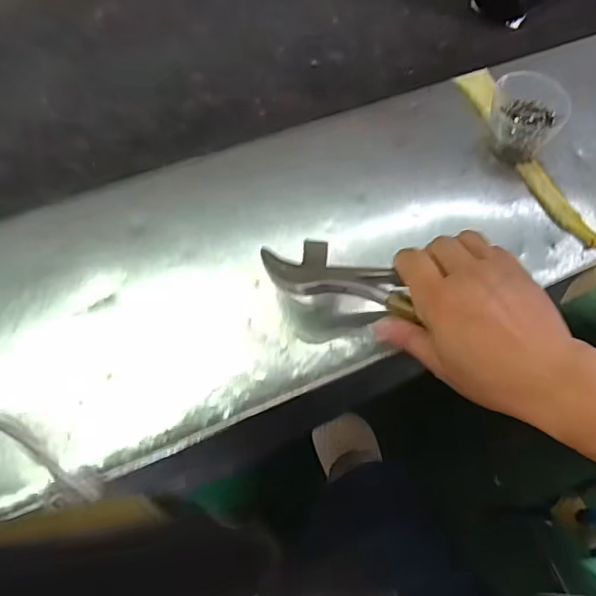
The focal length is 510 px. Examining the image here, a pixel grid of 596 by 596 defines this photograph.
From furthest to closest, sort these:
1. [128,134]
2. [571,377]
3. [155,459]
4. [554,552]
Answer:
[554,552]
[128,134]
[155,459]
[571,377]

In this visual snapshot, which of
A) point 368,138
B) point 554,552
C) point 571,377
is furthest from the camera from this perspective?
point 554,552

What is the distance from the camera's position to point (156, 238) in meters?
0.429

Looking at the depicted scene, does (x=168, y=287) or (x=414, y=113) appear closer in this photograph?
(x=168, y=287)

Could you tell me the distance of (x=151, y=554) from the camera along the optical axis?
0.200m

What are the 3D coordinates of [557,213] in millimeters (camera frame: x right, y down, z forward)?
(216, -71, 392)

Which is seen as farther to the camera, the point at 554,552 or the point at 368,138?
the point at 554,552

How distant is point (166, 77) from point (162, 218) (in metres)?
0.197

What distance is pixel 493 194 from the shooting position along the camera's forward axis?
0.407m

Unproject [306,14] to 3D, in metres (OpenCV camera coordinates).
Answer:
(0.017, -0.313, 0.585)

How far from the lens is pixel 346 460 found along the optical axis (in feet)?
1.833

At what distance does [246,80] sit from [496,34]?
0.922ft

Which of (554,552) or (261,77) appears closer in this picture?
(261,77)

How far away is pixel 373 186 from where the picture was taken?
42.5 centimetres

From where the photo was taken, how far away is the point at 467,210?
1.320ft

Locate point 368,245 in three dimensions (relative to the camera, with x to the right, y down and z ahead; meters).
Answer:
(0.059, -0.041, 0.398)

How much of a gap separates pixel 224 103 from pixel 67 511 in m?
0.430

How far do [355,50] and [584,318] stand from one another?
2.826 feet

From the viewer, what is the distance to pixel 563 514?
0.701 m

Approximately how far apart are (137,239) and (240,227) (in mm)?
77

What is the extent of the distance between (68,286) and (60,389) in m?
0.078

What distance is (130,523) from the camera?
8.13 inches

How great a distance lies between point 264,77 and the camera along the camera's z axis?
0.547m
